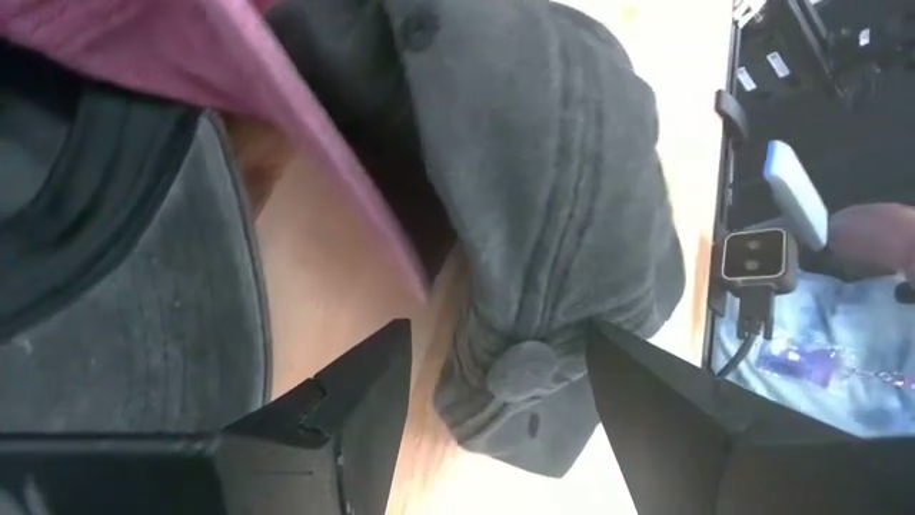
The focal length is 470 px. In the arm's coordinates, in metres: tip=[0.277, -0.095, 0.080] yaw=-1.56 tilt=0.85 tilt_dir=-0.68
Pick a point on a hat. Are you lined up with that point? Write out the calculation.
Hat: at (135, 344)
Going straight down, the gripper lands at: (483, 345)
Gap right in the picture ≈ -0.071 m
Gap up in the picture ≈ 0.002 m
Picture right, in the arm's axes = (cos(yaw), sin(yaw)) = (cos(-1.56), sin(-1.56)) = (0.011, -1.000)
Picture up, in the arm's axes = (-sin(yaw), cos(yaw)) = (1.000, 0.011)
Move = gap right · picture right + gap up · picture up = -0.071 · (0.011, -1.000) + 0.002 · (1.000, 0.011) = (0.001, 0.071) m
Target = tip + move = (0.277, -0.095) + (0.001, 0.071) = (0.278, -0.024) m
Distance to move = √(0.001² + 0.071²) = 0.071 m
Lined up (within 0.02 m)? 0.071 ≥ 0.02, so no
